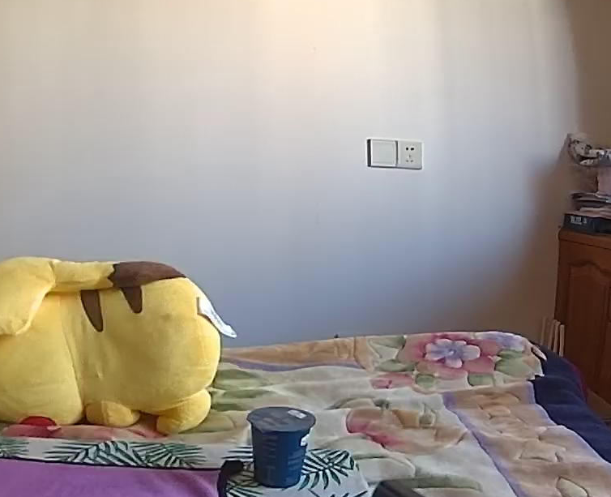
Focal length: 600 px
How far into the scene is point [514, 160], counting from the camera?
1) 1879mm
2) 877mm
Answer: 1
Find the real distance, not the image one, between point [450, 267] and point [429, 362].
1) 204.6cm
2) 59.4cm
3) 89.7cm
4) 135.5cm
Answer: 3
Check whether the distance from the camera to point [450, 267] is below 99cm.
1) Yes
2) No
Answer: 2
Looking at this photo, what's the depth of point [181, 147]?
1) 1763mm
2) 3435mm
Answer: 1
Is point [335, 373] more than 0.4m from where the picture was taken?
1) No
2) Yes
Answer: 2
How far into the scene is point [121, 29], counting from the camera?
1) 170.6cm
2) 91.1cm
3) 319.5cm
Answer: 1
